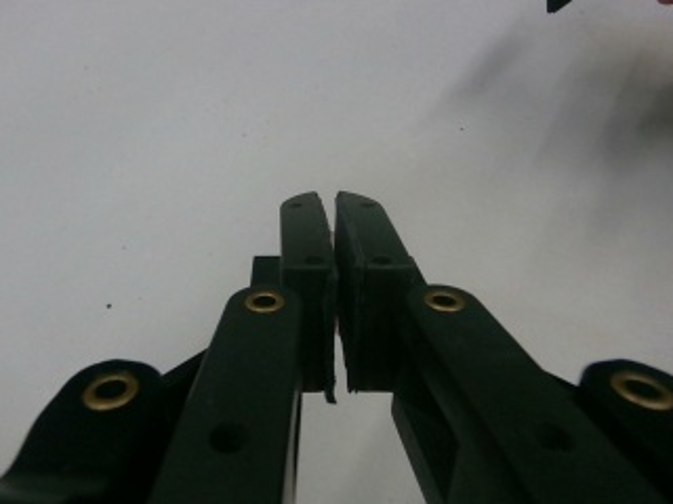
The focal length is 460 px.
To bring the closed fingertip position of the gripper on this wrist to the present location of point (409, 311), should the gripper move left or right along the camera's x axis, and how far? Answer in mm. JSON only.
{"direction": "right", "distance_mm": 17}

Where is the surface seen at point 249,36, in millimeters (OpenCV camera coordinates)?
(-59, -144, 301)

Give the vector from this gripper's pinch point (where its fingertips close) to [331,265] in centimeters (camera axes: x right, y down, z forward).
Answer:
(0.4, 0.7, -2.3)

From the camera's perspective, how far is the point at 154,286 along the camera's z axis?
0.611 ft

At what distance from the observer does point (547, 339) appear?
185 mm

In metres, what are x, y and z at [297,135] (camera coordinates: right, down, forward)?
(-0.022, -0.063, 0.246)

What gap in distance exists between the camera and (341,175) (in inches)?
9.07

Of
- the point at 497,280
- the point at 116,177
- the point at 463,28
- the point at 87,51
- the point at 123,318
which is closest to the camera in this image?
the point at 123,318

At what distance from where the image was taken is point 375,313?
0.281 feet

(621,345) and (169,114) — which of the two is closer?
(621,345)

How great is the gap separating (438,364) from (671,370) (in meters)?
0.16

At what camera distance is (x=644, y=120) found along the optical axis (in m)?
0.27

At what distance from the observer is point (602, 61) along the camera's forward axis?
30.1 centimetres

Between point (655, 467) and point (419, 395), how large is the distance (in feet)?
0.10

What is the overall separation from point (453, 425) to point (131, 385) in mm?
44

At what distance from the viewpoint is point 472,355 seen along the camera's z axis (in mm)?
66

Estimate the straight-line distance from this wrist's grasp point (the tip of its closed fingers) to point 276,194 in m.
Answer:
0.12

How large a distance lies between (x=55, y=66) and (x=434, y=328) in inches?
12.09

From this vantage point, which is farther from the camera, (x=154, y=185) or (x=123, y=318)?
(x=154, y=185)

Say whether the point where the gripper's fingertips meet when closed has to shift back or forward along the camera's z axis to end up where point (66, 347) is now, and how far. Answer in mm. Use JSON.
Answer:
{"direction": "forward", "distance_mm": 60}

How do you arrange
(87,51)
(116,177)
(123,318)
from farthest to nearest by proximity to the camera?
(87,51) > (116,177) > (123,318)

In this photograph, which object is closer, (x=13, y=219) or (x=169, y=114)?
(x=13, y=219)

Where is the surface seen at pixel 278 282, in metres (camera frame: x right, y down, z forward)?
(-0.012, 0.006, 0.089)

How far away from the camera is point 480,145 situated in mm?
248

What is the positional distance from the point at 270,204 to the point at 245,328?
0.499 ft

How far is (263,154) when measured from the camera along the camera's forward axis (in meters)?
0.24
